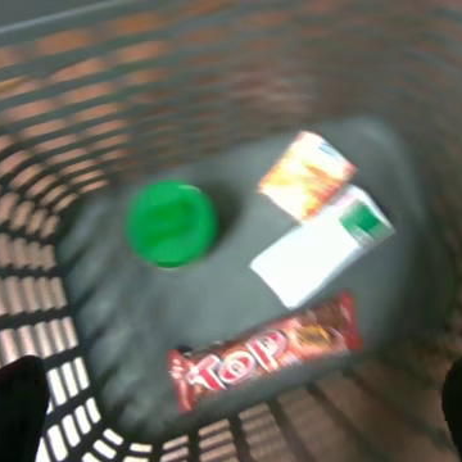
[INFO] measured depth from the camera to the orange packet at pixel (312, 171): 38.9 cm
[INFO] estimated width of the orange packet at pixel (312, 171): 6.0 cm
